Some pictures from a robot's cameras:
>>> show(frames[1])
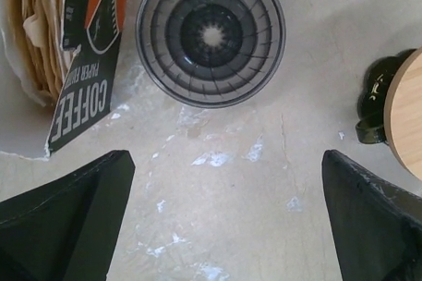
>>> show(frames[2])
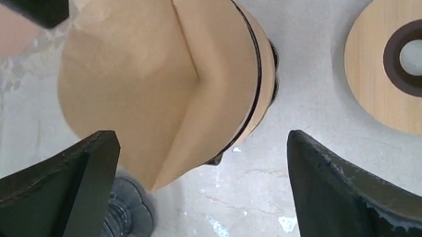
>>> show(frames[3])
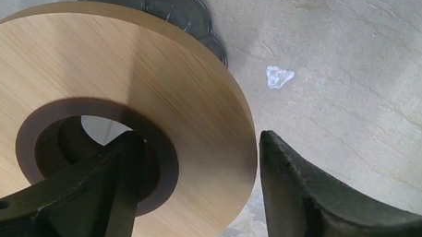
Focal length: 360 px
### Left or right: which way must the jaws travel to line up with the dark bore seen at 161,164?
left

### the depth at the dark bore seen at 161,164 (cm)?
about 13.4 cm

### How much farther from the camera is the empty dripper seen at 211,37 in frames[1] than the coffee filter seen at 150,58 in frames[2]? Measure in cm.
11.6 cm

